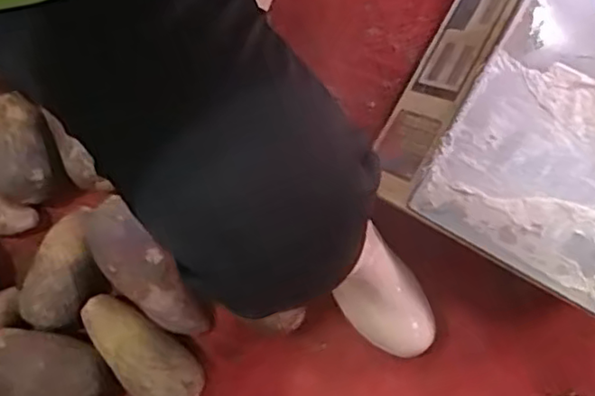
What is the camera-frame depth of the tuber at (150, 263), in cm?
69.6
